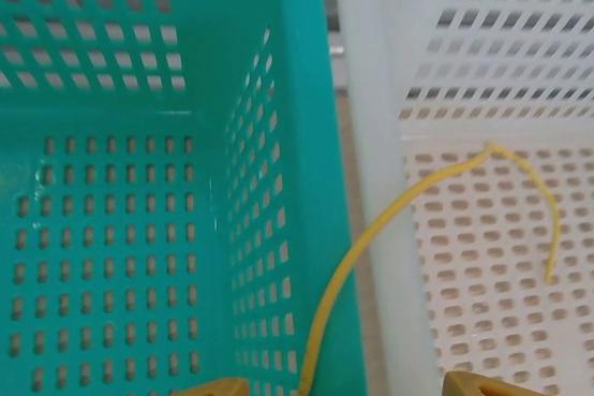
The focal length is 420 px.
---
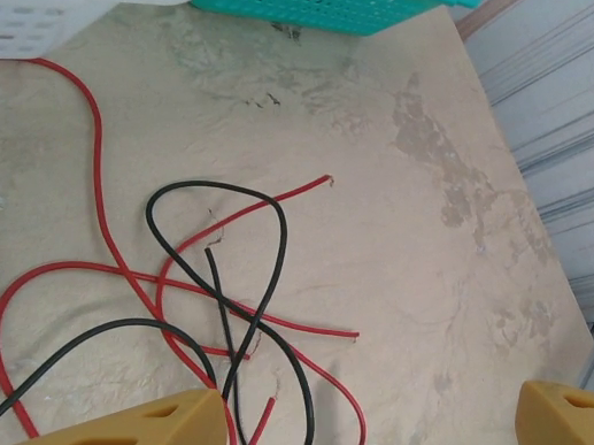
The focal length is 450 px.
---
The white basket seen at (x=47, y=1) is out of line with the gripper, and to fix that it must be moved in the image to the right.
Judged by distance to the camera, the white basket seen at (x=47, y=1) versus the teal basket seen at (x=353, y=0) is closer.
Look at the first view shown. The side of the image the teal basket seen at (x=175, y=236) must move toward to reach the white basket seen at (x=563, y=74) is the right.
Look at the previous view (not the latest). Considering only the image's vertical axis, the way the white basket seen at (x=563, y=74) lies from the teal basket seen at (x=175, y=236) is up.
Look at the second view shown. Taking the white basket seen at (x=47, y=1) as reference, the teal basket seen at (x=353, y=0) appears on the right side in the photo.
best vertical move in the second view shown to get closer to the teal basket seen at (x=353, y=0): up
